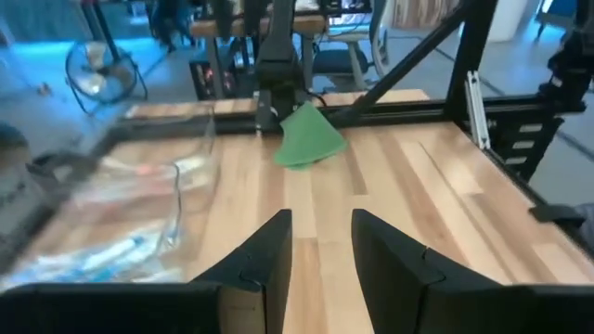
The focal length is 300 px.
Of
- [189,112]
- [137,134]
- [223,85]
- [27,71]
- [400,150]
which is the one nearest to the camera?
[400,150]

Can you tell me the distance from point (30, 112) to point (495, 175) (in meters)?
3.757

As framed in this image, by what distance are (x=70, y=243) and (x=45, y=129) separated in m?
2.832

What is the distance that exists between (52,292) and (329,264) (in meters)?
0.357

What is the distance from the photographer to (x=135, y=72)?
2.960m

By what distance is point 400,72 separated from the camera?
0.575m

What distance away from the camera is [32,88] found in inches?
130.78

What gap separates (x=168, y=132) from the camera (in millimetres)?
645

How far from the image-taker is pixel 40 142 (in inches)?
92.50

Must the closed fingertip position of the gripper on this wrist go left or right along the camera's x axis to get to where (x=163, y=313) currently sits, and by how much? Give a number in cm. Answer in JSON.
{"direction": "left", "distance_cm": 2.6}

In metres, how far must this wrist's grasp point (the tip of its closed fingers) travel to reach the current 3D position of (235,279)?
0.056

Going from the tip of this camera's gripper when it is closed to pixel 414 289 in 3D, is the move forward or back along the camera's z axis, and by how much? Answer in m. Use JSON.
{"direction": "back", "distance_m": 0.047}

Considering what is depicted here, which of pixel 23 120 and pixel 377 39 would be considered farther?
pixel 23 120

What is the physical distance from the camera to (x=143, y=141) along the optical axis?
63.7cm

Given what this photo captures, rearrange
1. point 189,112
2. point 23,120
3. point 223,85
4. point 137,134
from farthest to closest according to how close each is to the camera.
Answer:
point 23,120
point 223,85
point 189,112
point 137,134

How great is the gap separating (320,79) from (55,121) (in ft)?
7.818

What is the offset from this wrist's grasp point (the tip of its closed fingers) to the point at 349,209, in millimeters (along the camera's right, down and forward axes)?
(64, 39, 336)

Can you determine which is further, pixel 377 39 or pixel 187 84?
pixel 187 84

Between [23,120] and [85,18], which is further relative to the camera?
[85,18]

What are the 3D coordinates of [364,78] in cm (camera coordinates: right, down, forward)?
(48.8, -68.3, 224.4)

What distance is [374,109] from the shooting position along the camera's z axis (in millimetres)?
657

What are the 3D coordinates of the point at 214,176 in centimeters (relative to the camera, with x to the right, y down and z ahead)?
(-14.4, 1.2, 51.6)

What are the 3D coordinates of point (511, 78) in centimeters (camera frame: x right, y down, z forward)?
(203.2, -87.2, 283.8)

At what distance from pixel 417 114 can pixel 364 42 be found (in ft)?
6.036

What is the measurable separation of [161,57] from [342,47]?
8.313ft

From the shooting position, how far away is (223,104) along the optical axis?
30.13 inches

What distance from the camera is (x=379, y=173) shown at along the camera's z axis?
20.07 inches
